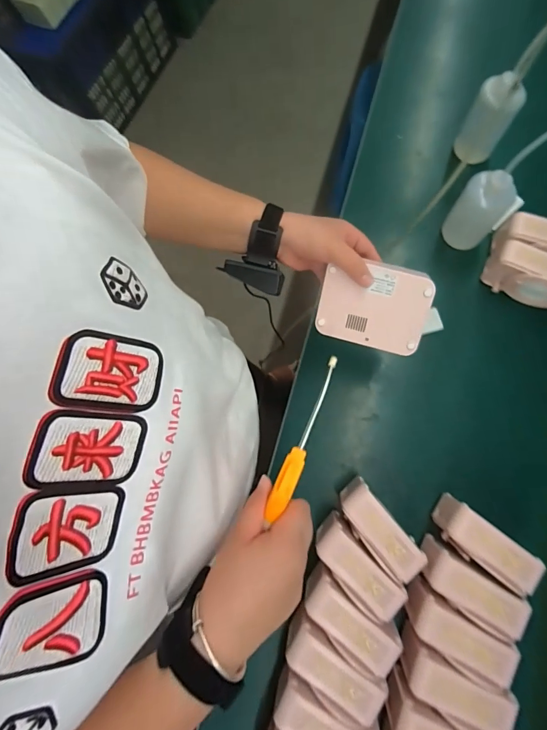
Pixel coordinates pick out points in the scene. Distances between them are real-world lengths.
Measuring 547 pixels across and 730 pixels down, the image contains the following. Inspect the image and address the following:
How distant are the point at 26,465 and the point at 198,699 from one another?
235 mm

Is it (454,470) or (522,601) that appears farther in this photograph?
(454,470)

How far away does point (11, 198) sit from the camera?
0.178 m

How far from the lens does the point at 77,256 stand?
0.203m

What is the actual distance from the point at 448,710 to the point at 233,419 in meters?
0.444

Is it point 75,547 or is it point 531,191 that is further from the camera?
point 531,191

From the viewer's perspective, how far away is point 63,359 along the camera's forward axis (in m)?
0.206

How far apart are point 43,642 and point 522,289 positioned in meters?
0.698

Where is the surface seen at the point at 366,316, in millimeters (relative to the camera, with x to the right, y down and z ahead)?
(114, -63, 437)

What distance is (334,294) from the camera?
1.429 ft

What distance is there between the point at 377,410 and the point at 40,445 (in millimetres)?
528

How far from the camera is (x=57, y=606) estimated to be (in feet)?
0.709

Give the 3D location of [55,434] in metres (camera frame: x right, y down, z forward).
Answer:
(-0.110, 0.032, 0.212)

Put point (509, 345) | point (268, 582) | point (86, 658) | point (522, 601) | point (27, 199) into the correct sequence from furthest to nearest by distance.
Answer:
point (509, 345)
point (522, 601)
point (268, 582)
point (86, 658)
point (27, 199)

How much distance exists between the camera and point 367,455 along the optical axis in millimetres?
627

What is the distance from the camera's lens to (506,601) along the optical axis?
48.6 centimetres

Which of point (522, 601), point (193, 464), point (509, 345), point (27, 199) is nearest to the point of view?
point (27, 199)

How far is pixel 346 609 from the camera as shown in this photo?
0.497 meters

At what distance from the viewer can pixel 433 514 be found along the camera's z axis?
57.7 cm

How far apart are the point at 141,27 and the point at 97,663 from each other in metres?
2.004

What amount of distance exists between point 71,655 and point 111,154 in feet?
1.062

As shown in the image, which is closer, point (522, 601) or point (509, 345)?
point (522, 601)

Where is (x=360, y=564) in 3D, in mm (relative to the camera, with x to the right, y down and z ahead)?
(117, 251, 517)
